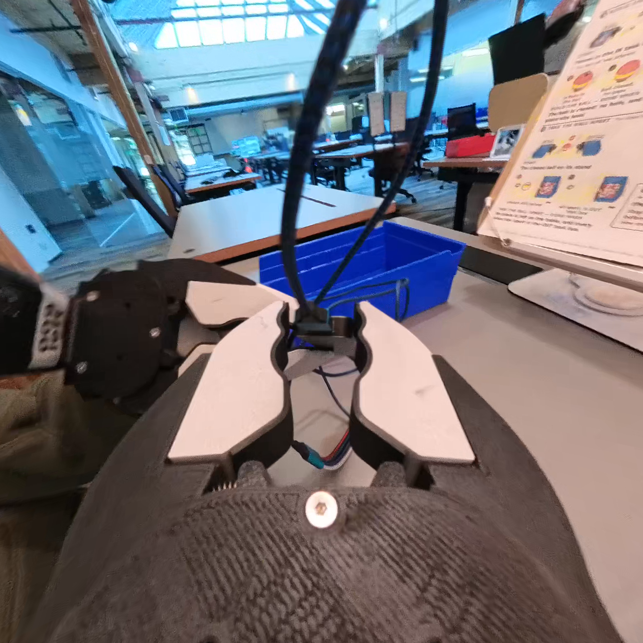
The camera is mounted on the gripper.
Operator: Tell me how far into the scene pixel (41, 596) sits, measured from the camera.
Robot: 19.4 cm
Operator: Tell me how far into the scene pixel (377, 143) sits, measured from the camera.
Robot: 349.6 cm
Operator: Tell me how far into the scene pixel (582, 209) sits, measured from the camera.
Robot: 32.3 cm
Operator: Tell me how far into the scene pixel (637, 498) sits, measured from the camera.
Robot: 21.1 cm
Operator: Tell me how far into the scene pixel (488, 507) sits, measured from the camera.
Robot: 5.4 cm
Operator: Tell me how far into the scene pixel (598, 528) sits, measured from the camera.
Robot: 20.0 cm
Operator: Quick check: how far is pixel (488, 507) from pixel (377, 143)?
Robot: 422.4 cm
